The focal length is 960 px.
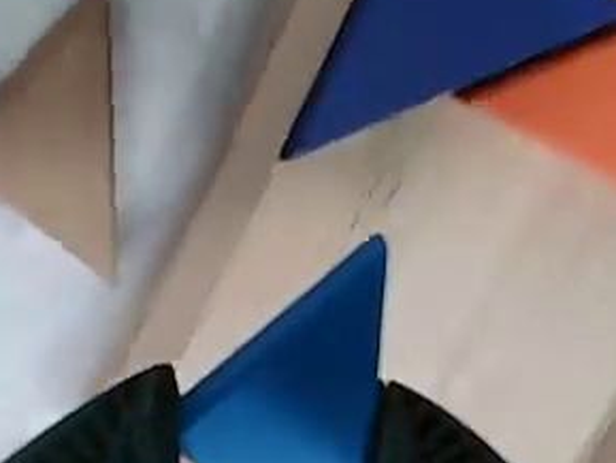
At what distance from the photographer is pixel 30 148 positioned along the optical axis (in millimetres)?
151

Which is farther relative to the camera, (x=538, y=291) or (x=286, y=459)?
(x=538, y=291)

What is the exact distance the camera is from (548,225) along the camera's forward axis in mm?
200

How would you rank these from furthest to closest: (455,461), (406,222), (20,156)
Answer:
(406,222)
(20,156)
(455,461)

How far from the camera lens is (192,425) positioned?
0.401 feet

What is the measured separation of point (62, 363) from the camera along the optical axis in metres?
0.17

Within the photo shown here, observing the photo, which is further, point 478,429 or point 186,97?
point 478,429

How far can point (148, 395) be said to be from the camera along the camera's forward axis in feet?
0.39

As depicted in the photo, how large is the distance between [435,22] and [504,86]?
19 millimetres

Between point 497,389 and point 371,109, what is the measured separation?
76 millimetres

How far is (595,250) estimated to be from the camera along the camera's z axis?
0.679 feet

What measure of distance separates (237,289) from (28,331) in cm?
3.9

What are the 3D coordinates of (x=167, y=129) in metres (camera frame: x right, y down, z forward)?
(-0.024, -0.018, 0.164)

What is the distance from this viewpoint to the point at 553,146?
18.8 centimetres

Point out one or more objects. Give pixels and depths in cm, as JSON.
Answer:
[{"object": "dark blue triangle", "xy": [459, 5], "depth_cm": 16.9}, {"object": "tan triangle", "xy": [56, 133], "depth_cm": 15.2}, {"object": "light blue triangle", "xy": [297, 412], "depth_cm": 12.2}]

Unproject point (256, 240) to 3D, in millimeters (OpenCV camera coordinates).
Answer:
(-9, 2, 177)

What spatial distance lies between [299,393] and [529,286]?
0.10 meters

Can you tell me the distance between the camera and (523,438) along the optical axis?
22.1cm
